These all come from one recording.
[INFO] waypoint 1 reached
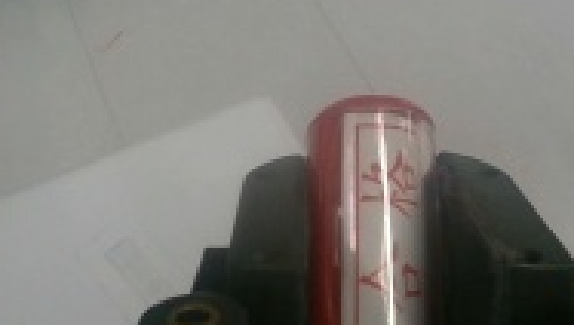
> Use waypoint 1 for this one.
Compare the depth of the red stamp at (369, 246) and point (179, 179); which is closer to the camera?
red stamp at (369, 246)
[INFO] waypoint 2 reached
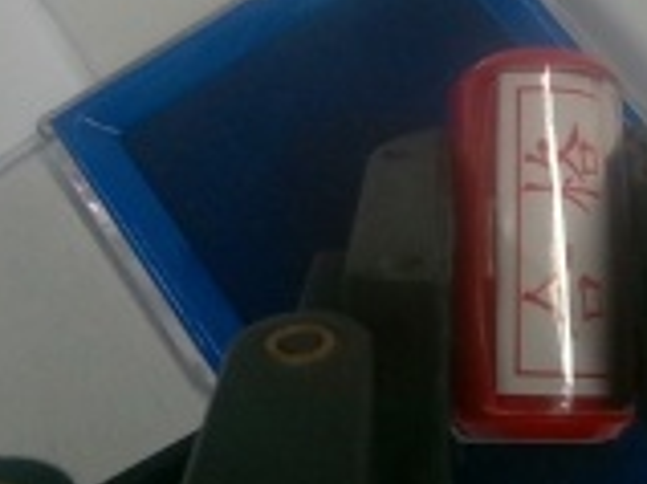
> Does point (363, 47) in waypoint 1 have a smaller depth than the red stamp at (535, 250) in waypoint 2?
No
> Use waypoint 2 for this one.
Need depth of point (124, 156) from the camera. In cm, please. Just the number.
15.3
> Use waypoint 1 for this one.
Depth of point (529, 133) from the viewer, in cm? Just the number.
23.6
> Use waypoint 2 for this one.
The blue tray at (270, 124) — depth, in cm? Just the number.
15.3
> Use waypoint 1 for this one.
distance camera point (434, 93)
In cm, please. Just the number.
24.7
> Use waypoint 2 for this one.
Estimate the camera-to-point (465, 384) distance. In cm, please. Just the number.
8.8
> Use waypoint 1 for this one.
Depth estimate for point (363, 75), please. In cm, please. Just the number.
25.3
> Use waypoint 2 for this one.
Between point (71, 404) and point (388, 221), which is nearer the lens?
point (388, 221)
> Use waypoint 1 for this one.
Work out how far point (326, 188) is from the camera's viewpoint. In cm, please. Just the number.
9.4
